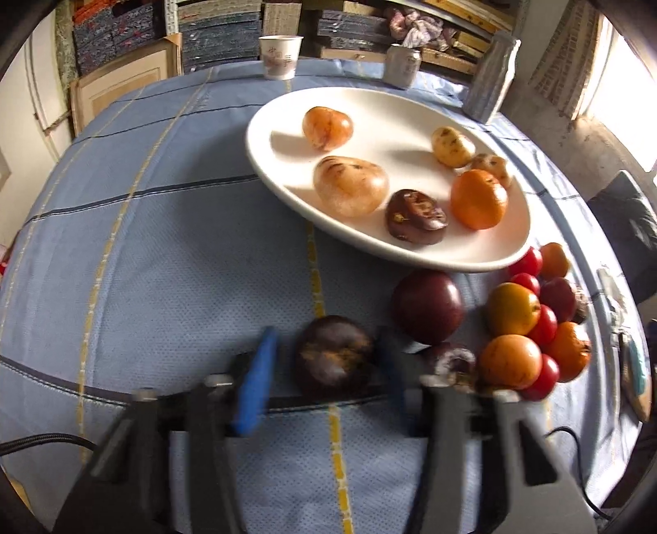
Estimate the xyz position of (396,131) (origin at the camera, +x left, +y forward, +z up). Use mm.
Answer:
(-81, 245, 157)

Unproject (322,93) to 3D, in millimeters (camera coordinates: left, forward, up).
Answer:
(3, 226, 193)

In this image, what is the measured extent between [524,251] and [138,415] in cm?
21.8

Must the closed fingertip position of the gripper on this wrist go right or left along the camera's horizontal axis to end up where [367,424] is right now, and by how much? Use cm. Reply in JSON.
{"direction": "right", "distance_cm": 2.1}

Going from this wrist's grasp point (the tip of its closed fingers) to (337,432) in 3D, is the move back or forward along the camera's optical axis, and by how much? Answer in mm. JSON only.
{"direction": "back", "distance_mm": 27}

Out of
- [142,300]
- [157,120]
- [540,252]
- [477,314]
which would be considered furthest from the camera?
[157,120]

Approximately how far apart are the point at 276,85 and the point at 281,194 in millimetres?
328

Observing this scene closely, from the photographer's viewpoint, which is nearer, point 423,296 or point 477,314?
point 423,296

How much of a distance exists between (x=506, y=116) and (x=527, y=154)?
1.402 m

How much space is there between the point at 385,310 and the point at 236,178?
152 mm

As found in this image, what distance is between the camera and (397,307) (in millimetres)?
121

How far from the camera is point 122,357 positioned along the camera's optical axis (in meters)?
0.105

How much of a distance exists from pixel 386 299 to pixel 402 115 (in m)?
0.236

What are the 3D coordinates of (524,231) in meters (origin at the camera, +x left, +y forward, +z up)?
(-0.156, 0.150, 0.031)

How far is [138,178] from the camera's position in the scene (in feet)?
0.590

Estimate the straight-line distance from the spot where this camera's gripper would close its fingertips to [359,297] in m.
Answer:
0.031

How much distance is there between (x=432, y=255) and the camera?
147mm

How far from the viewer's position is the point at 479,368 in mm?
110

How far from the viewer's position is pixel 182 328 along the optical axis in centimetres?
12.1

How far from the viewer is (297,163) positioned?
18.3 centimetres

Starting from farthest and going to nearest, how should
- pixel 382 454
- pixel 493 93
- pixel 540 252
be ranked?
pixel 493 93
pixel 540 252
pixel 382 454

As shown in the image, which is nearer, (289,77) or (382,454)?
(382,454)

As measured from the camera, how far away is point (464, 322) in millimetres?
142

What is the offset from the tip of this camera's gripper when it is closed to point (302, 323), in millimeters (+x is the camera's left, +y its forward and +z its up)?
(12, 2, 7)

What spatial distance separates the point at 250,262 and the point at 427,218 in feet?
0.359

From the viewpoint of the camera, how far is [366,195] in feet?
0.447

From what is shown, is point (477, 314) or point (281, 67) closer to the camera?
point (477, 314)
